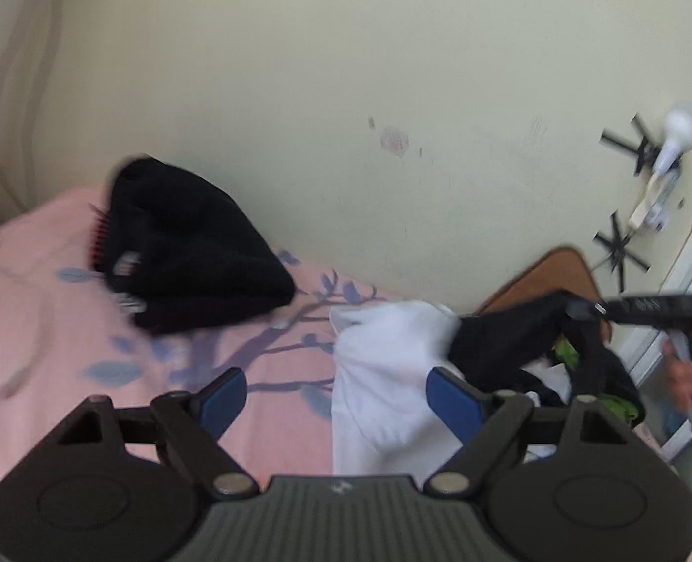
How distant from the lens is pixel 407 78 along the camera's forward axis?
16.85 inches

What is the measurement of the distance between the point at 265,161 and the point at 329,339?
25.0cm

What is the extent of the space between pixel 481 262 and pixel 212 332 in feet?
1.437

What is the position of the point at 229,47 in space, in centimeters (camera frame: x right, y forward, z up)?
(-14.5, 38.1, 29.5)

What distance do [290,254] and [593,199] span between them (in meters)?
0.533

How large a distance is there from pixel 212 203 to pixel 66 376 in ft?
0.789

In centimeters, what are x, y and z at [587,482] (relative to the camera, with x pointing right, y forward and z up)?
(4.7, 5.1, -3.8)

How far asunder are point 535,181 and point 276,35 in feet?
1.428

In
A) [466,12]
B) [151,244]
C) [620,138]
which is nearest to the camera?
[151,244]

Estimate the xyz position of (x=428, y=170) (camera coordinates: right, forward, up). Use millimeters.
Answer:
(116, 494, 156)

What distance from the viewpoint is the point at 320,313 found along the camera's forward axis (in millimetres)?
421

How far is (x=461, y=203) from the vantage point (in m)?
0.523

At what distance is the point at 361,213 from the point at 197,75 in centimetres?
29.6

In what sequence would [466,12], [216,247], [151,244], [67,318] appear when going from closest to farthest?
[67,318] < [151,244] < [216,247] < [466,12]

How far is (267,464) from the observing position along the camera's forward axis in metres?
0.217

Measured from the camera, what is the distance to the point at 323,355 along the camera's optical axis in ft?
1.154

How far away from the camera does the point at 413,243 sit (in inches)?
21.50

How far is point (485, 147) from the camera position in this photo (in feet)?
1.588

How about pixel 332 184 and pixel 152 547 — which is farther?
pixel 332 184

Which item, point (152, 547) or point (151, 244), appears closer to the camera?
point (152, 547)

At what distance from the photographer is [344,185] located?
49.2 centimetres

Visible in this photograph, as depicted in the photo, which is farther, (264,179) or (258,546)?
(264,179)

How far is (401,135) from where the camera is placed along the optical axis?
1.530 feet
